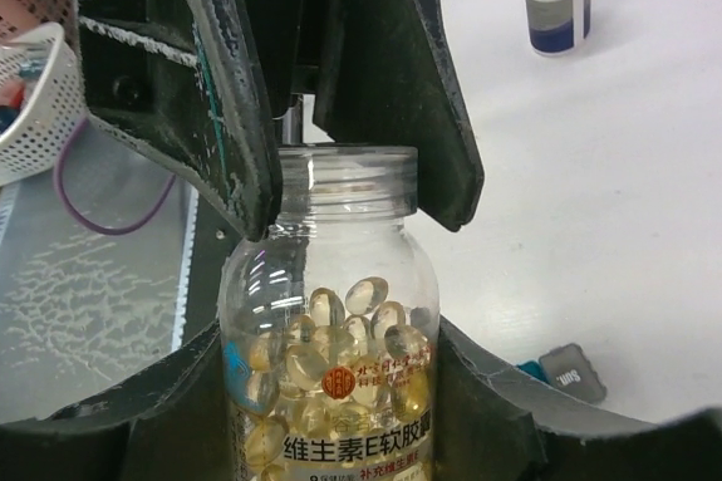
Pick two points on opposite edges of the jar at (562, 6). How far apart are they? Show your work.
Actual size: about 5.2 cm
Edge pixels: (526, 6), (590, 6)
Size in the image = 590 - 526 = 64 px
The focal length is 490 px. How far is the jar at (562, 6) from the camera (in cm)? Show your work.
Depth = focal length * actual size / size in the image = 490 * 5.2 / 64 = 39.8 cm
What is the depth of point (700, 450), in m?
0.038
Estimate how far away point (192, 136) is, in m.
0.109
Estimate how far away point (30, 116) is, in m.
0.638
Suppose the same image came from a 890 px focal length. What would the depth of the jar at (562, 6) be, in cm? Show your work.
Depth = focal length * actual size / size in the image = 890 * 5.2 / 64 = 72.3 cm
